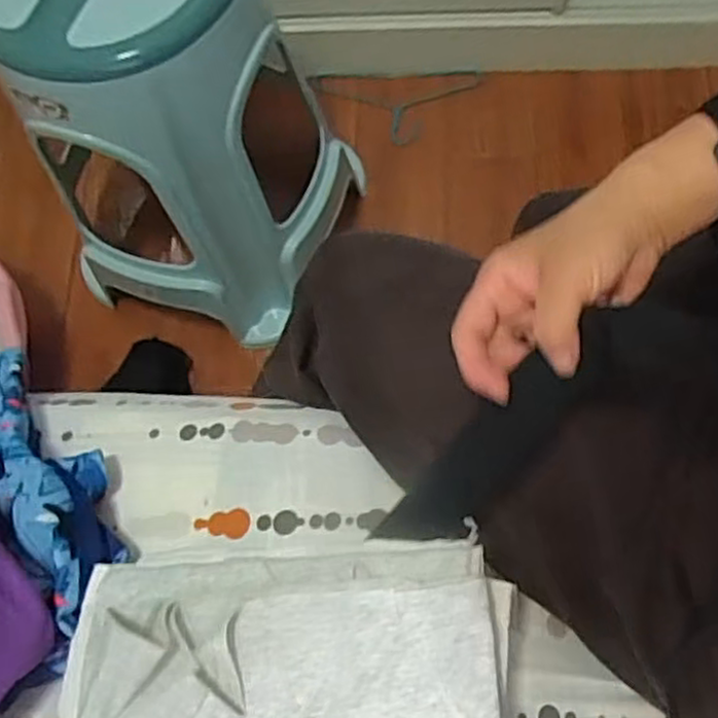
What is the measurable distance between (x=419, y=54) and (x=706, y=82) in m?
0.501

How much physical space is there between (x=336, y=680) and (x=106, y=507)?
8.60 inches

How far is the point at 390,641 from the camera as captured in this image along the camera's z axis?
1.096 ft

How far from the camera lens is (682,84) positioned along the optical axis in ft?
4.204

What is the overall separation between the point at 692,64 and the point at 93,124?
3.292 ft

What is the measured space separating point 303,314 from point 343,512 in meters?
0.151

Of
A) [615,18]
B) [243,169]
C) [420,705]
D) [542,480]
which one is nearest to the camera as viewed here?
[420,705]

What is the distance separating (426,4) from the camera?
1.264m

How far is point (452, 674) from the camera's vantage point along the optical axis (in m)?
0.322

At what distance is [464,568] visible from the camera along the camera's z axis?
0.340 m

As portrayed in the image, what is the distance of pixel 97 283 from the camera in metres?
1.171

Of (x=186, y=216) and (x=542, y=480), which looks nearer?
(x=542, y=480)

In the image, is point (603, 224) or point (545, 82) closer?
point (603, 224)

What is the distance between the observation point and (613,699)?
1.309 feet

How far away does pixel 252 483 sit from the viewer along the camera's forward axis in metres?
0.482

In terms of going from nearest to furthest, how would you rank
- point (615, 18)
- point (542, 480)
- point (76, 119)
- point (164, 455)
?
point (542, 480) → point (164, 455) → point (76, 119) → point (615, 18)

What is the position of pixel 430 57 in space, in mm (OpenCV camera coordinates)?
(129, -511, 1331)

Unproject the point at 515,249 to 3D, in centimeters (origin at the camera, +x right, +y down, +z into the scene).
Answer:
(7.6, -5.1, 35.6)

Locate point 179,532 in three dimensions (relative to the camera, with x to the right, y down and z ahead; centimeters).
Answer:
(-11.3, 11.1, 46.9)

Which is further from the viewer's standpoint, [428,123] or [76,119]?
[428,123]

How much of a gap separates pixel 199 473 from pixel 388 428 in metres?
0.128

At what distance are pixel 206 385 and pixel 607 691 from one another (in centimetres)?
88.0

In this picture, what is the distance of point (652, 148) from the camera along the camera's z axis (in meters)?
0.344
